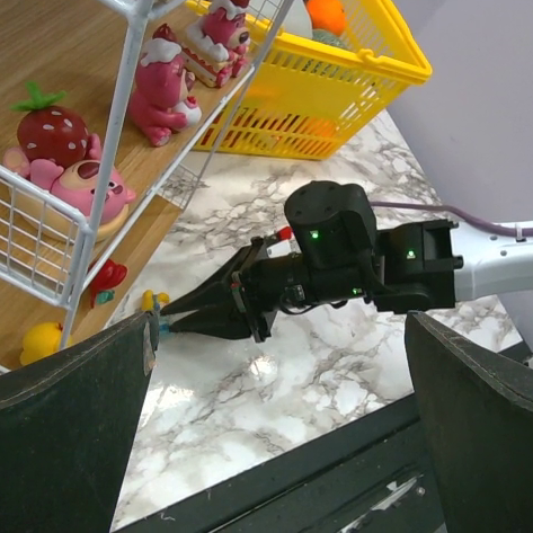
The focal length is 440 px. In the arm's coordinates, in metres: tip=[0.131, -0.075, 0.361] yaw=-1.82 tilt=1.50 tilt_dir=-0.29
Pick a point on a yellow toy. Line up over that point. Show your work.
Yellow toy: pixel (41, 341)
Going straight down, the gripper lands at: (99, 481)
Error right in the image ~ -0.081 m
Error up in the image ~ 0.091 m
Image right, in the arm's axes = (cos(yaw), sin(yaw)) = (cos(-1.82), sin(-1.82)) = (-0.247, -0.969)
Image up, in the arm's axes = (-sin(yaw), cos(yaw)) = (0.969, -0.247)
Move = error right * image right + error up * image up = -0.081 * (-0.247, -0.969) + 0.091 * (0.969, -0.247) = (0.108, 0.056) m
Target = tip + move = (0.131, -0.075) + (0.108, 0.056) = (0.239, -0.019) m
Length of the move = sqrt(0.108**2 + 0.056**2) = 0.122 m
Lined up already (within 0.02 m)? 0.122 >= 0.02, so no
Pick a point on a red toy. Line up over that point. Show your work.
Red toy: pixel (53, 133)
Going straight down, the gripper lands at: (99, 481)
Error right in the image ~ -0.094 m
Error up in the image ~ 0.099 m
Image right, in the arm's axes = (cos(yaw), sin(yaw)) = (cos(-1.82), sin(-1.82)) = (-0.247, -0.969)
Image up, in the arm's axes = (-sin(yaw), cos(yaw)) = (0.969, -0.247)
Move = error right * image right + error up * image up = -0.094 * (-0.247, -0.969) + 0.099 * (0.969, -0.247) = (0.119, 0.067) m
Target = tip + move = (0.131, -0.075) + (0.119, 0.067) = (0.250, -0.008) m
Length of the move = sqrt(0.119**2 + 0.067**2) = 0.137 m
Lined up already (within 0.02 m)? 0.137 >= 0.02, so no
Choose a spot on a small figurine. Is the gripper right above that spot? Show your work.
Small figurine: pixel (163, 107)
Going straight down, the gripper lands at: (99, 481)
Error right in the image ~ -0.051 m (measured in the arm's xy plane; from this camera angle, the point appears right of the landing spot)
Error up in the image ~ 0.175 m
Image right, in the arm's axes = (cos(yaw), sin(yaw)) = (cos(-1.82), sin(-1.82)) = (-0.247, -0.969)
Image up, in the arm's axes = (-sin(yaw), cos(yaw)) = (0.969, -0.247)
Move = error right * image right + error up * image up = -0.051 * (-0.247, -0.969) + 0.175 * (0.969, -0.247) = (0.182, 0.006) m
Target = tip + move = (0.131, -0.075) + (0.182, 0.006) = (0.313, -0.069) m
Length of the move = sqrt(0.182**2 + 0.006**2) = 0.182 m
Lined up (within 0.02 m)? 0.182 >= 0.02, so no
